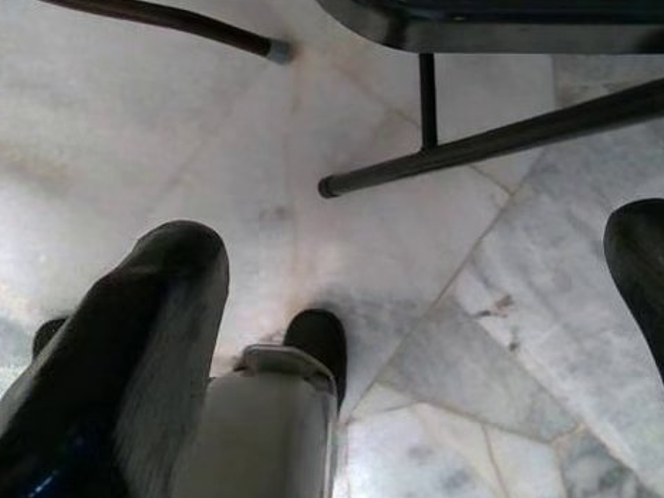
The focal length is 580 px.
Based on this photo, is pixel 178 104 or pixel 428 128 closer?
pixel 428 128

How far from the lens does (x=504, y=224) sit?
0.63 meters

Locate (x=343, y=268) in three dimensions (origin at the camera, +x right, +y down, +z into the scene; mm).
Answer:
(13, 21, 634)

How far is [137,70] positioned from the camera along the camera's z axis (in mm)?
644

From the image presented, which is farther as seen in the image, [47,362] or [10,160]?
[10,160]

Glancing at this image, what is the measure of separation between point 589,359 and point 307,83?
0.43 meters

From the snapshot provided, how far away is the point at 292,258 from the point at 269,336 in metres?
0.09

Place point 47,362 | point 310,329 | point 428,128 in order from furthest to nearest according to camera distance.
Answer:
point 310,329 > point 428,128 > point 47,362

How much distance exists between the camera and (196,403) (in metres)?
0.09

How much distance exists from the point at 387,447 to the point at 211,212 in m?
0.32

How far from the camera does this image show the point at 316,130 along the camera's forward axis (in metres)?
0.63

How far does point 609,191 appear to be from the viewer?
62.2 centimetres

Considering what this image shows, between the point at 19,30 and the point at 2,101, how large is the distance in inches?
3.31

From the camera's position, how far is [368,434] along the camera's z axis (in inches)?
25.01

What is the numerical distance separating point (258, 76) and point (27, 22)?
274mm

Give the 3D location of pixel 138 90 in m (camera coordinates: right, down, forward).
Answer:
(-0.217, -0.178, 0.644)

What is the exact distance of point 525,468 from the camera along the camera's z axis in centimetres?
62.8

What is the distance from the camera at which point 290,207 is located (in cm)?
63.6

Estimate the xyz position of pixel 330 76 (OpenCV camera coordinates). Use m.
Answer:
(-0.001, -0.193, 0.633)

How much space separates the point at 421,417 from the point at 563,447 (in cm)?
15.7

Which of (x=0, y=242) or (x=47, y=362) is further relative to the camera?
(x=0, y=242)

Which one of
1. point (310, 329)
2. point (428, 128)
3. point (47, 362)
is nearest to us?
point (47, 362)

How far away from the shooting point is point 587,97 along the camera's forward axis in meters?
0.62
